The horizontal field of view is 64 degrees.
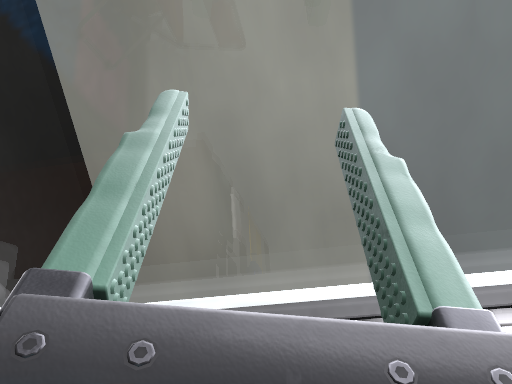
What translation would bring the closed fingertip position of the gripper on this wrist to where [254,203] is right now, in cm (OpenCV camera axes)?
(-1.1, 9.2, 202.6)

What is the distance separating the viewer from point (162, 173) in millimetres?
120

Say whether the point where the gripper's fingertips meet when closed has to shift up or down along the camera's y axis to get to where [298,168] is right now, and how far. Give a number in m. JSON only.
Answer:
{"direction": "up", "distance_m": 0.092}

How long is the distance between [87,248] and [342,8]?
1985mm

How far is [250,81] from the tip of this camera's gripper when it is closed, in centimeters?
187.6

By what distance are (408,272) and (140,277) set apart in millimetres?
2476

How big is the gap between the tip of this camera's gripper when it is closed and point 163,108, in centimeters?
4.2

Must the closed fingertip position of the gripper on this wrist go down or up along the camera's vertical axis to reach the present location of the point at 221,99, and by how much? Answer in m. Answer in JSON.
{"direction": "up", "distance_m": 0.428}

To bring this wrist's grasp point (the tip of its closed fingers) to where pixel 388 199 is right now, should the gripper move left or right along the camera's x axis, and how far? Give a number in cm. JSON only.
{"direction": "right", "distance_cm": 3.3}

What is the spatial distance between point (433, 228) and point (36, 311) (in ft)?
0.292

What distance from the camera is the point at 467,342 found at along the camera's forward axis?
2.49 inches

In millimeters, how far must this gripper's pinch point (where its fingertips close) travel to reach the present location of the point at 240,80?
1881

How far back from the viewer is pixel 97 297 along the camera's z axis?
80 mm

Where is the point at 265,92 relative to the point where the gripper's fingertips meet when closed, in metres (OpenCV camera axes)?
(0.043, -0.456, 1.820)

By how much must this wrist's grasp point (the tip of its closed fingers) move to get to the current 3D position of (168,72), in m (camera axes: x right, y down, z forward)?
(-0.431, -0.554, 1.820)

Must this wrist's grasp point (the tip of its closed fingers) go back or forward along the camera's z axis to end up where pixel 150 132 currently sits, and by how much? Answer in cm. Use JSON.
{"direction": "back", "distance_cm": 3.8}

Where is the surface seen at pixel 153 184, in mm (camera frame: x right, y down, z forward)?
(-28, -2, 112)

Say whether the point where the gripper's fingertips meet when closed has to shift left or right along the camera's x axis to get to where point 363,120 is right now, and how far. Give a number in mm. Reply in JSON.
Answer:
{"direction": "right", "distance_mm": 37}

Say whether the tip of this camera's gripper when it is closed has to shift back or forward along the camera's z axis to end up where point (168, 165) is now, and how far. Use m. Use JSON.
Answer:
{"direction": "back", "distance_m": 0.036}

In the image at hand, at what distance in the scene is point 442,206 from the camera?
2.121 meters
